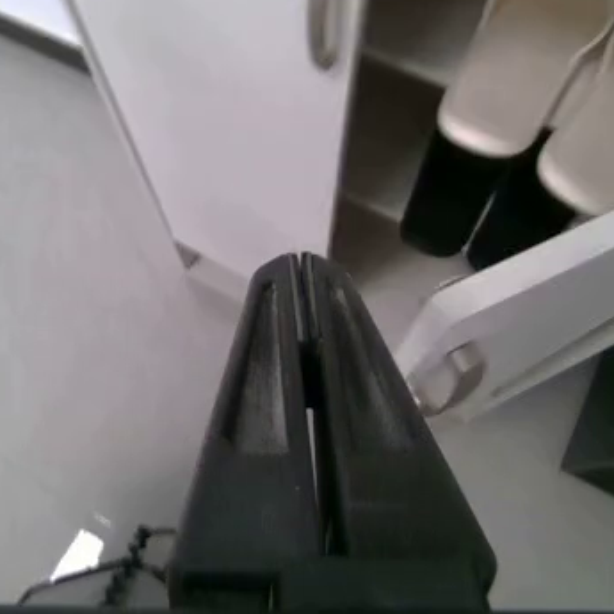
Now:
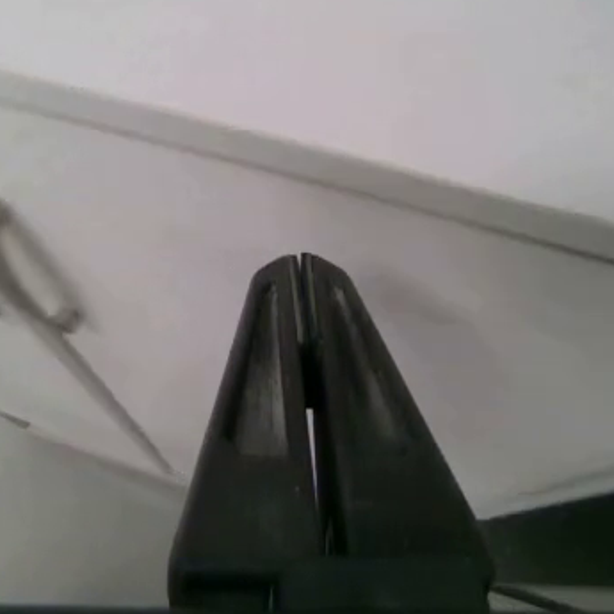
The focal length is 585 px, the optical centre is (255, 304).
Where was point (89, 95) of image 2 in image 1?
out of view
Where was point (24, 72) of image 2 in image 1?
out of view
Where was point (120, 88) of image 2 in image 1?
out of view
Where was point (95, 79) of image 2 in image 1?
out of view
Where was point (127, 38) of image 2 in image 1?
out of view
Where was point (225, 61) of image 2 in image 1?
out of view
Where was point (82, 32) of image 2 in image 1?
out of view
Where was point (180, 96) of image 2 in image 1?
out of view
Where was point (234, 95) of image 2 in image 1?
out of view
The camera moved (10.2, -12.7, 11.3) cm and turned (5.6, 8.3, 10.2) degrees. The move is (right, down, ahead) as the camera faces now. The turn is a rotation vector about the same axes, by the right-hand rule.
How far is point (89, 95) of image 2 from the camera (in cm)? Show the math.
Match in image 1: out of view, so can't triangulate
Estimated depth ≈ 17.6 cm
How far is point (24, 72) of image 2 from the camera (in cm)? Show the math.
Match in image 1: out of view, so can't triangulate
Estimated depth ≈ 18.0 cm
